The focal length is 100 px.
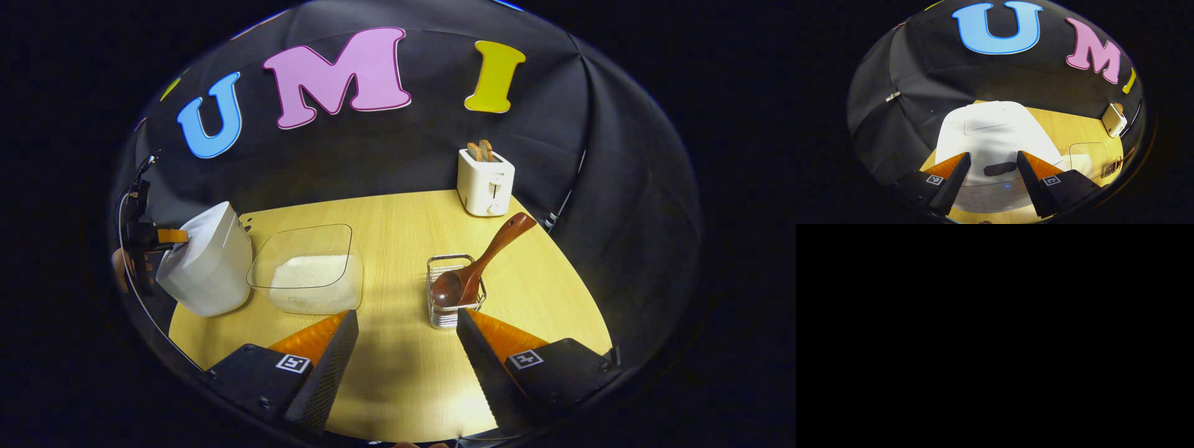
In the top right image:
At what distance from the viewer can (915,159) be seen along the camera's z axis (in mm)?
509

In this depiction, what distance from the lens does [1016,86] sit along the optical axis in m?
0.437

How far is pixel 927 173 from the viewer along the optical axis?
0.069 meters

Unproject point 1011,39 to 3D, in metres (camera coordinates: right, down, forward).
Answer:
(0.060, -0.291, 0.246)

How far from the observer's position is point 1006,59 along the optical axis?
324 mm

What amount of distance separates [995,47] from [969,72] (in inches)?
7.07

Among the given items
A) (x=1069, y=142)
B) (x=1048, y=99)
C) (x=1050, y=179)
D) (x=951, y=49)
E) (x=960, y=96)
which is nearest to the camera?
(x=1050, y=179)

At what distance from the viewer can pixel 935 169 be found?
8.7 cm

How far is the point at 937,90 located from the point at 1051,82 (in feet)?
2.030

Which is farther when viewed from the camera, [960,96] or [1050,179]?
[960,96]

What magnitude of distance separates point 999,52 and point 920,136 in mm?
742

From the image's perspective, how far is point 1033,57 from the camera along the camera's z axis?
0.288m

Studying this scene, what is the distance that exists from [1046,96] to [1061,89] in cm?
9.0

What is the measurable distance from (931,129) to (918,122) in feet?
0.380

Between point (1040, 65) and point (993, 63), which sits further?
point (993, 63)

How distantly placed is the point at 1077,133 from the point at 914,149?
105.0cm

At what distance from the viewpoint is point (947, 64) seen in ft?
1.242

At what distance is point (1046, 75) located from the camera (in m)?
0.339

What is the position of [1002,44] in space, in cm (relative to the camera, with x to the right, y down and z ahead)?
(2.7, -28.2, 26.8)

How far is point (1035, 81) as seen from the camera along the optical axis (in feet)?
1.265

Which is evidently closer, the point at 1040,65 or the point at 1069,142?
the point at 1040,65

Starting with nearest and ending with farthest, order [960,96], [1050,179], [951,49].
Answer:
[1050,179] → [951,49] → [960,96]

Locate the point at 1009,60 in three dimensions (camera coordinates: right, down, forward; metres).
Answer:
(0.056, -0.236, 0.327)
